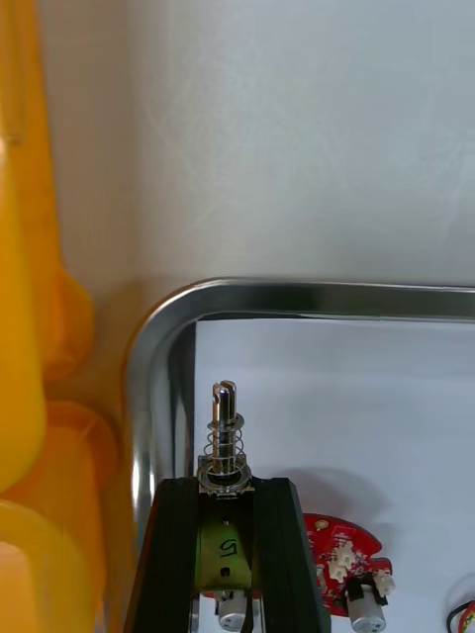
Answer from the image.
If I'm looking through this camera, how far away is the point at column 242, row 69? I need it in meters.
About 0.137 meters.
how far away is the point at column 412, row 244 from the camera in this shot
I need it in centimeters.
About 15.6 centimeters.
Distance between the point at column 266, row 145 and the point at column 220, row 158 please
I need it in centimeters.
About 1.8 centimeters.
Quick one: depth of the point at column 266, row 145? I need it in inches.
About 5.7 inches.
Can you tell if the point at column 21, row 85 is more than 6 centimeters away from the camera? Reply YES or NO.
YES.
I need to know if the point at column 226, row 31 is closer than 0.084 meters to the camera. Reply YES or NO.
NO.
